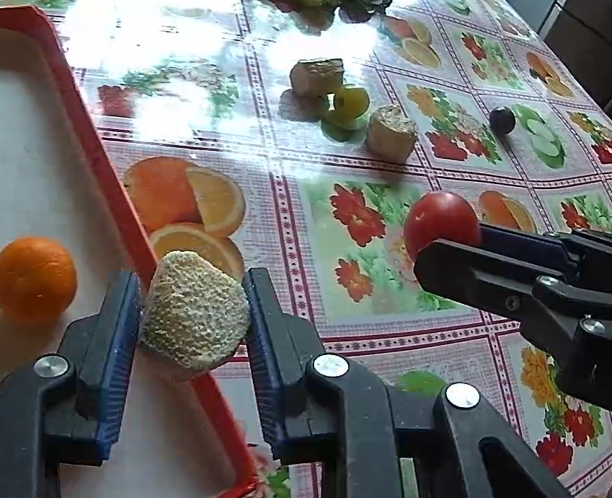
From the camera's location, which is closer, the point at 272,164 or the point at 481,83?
the point at 272,164

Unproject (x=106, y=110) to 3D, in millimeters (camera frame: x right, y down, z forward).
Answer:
(-117, -81, 233)

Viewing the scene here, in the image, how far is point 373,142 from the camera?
0.972 ft

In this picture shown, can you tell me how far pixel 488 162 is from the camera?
35.9 centimetres

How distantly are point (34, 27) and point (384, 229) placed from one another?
0.26 metres

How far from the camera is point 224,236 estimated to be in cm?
22.1

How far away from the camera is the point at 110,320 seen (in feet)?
0.30

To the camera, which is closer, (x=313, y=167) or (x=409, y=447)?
(x=409, y=447)

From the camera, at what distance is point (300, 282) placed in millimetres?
224

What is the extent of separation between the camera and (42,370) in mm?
73

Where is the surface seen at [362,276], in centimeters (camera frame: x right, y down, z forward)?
(3.1, 1.5, 24.0)

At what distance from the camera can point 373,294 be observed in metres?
0.24

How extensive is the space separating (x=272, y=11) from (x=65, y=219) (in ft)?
0.92

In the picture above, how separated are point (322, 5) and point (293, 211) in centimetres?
26.0

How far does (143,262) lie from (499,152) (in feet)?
1.10

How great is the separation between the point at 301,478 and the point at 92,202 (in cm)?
16.0

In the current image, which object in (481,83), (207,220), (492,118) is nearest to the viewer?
(207,220)

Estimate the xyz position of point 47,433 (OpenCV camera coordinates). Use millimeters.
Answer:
(-42, 34, 63)

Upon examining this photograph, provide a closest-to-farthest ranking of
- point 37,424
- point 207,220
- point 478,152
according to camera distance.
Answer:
point 37,424 → point 207,220 → point 478,152

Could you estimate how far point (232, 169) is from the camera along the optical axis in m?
0.25

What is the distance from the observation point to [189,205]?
0.22 m

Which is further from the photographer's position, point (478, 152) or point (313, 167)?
point (478, 152)

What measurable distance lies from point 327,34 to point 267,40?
0.07 m
